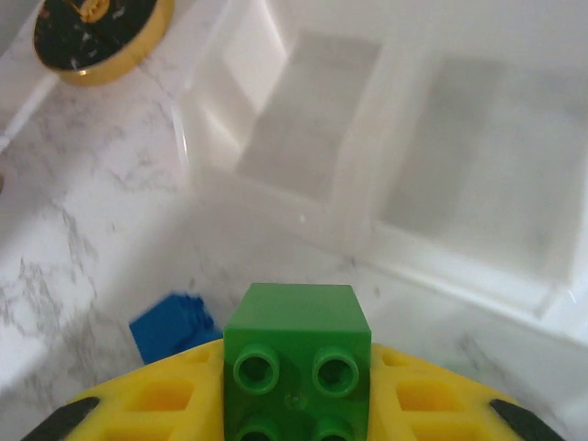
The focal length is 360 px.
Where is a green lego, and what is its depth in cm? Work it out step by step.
Location: (299, 339)
Edges: (224, 362), (369, 362)
Size in the image = 369 − 224 = 145 px
Actual size ≈ 3.0 cm
Distance from the camera = focal length × actual size / size in the image = 360 × 3.0 / 145 = 7.4 cm
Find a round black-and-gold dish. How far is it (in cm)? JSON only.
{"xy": [90, 41], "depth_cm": 34.8}
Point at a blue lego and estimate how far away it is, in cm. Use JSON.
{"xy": [178, 325], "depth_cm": 23.0}
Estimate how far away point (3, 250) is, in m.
0.330
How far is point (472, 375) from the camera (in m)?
0.208
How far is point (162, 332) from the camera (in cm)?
23.2
